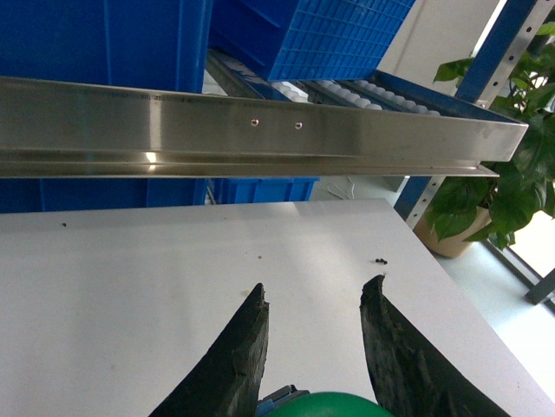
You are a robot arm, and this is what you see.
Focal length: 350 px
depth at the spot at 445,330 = 44 centimetres.
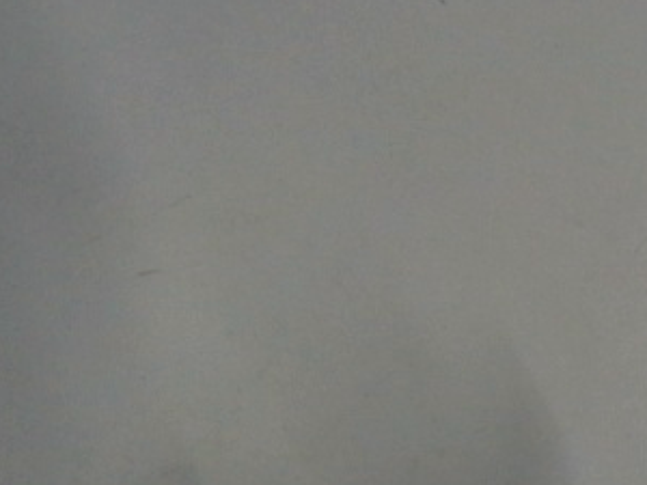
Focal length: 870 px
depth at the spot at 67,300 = 14 centimetres.
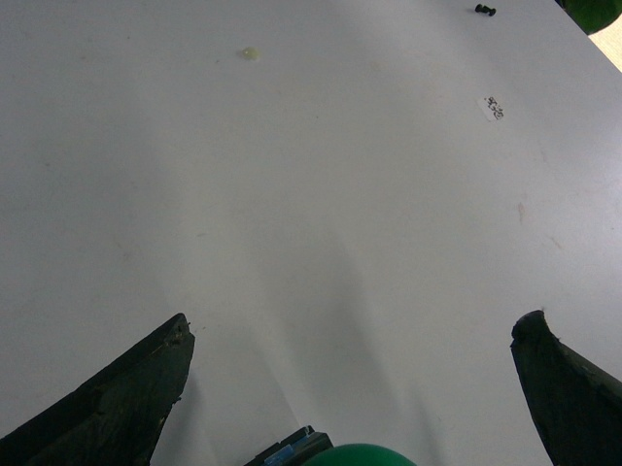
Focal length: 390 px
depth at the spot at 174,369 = 9 centimetres.
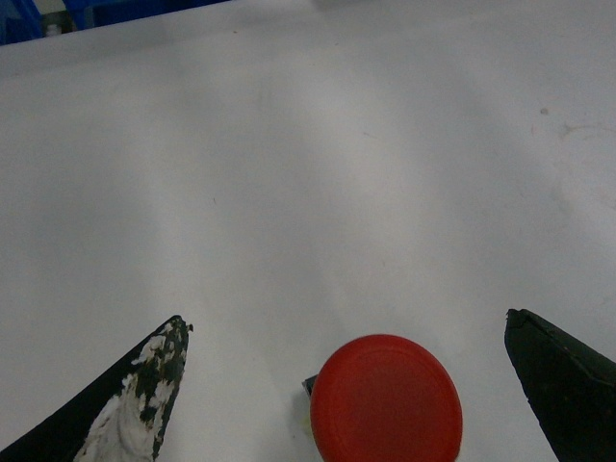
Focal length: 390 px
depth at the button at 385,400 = 9 centimetres.
